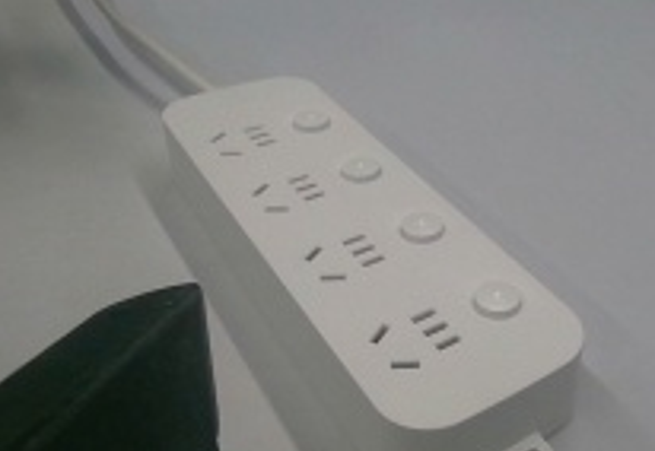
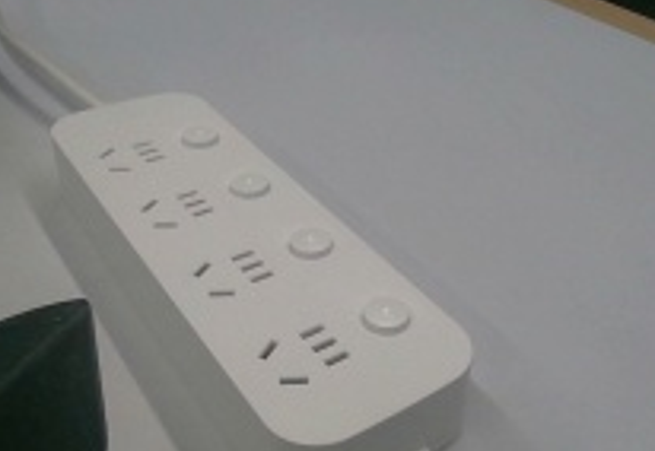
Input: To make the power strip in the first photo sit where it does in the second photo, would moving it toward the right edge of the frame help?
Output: No.
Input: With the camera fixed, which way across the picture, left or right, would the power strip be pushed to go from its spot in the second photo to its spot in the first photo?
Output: Right.
